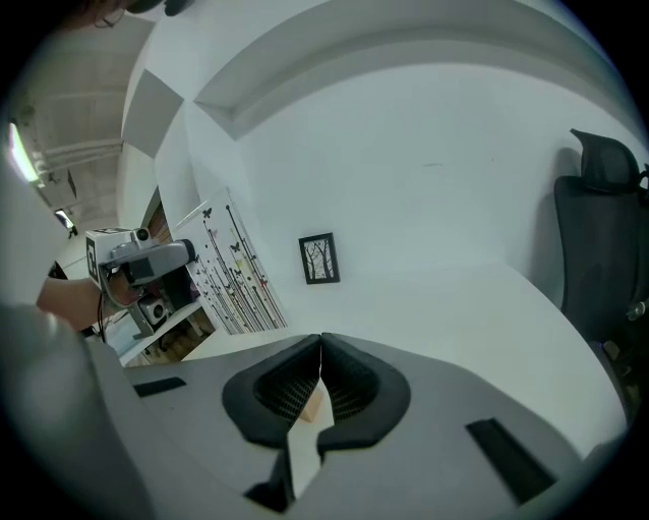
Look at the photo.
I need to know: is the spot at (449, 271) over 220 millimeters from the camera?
Yep.

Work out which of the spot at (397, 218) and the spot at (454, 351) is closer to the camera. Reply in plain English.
The closer one is the spot at (454, 351).

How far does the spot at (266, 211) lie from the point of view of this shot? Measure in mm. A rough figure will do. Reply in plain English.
Approximately 510 millimeters.

